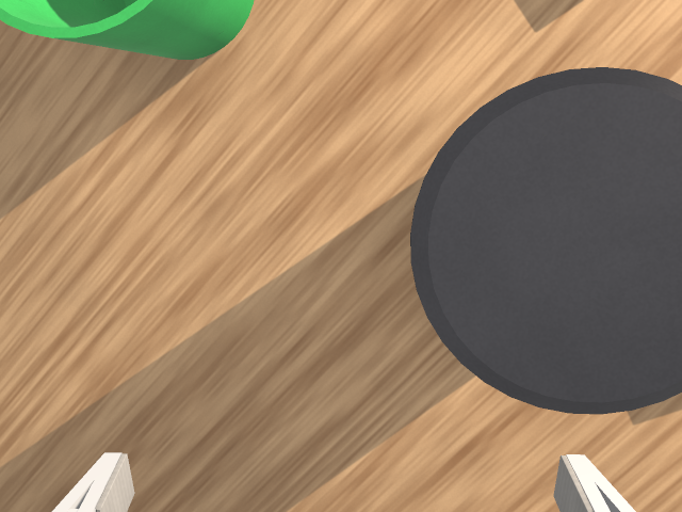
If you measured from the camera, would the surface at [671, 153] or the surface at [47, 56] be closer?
surface at [671, 153]
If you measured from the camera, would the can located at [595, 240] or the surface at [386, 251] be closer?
can located at [595, 240]
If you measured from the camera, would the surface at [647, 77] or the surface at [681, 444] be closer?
surface at [647, 77]
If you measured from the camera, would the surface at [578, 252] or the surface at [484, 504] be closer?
surface at [578, 252]
